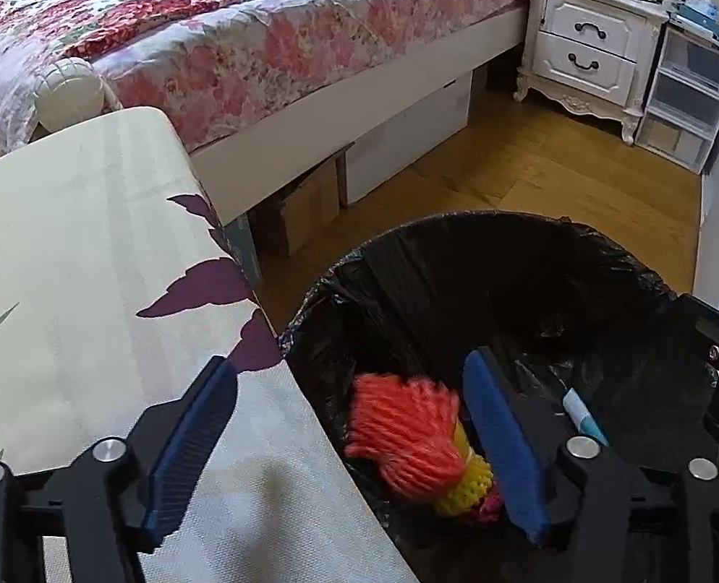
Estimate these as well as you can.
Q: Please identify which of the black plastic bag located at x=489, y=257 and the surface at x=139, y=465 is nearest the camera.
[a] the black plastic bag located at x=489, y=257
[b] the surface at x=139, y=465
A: [b]
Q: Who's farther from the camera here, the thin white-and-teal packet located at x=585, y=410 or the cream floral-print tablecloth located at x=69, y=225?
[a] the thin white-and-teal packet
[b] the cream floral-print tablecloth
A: [a]
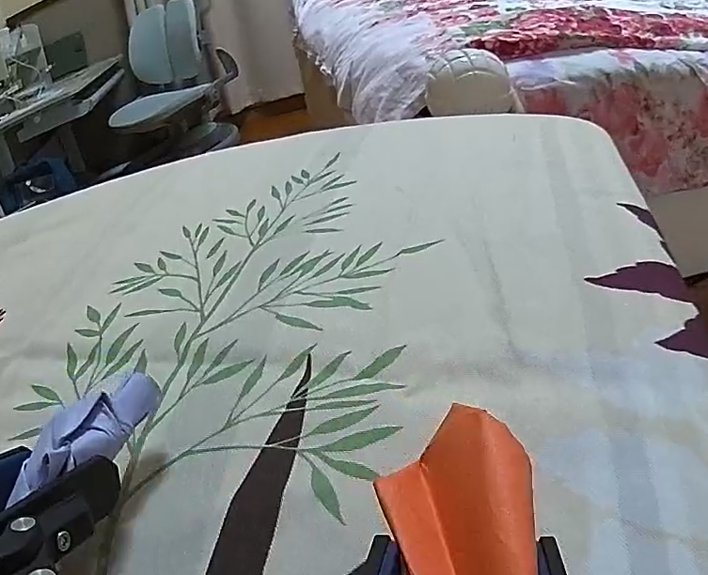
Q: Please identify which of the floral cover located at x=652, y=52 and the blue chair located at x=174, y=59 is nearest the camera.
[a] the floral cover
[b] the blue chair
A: [a]
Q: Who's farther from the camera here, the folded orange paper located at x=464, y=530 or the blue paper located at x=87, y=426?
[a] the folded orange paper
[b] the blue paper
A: [b]
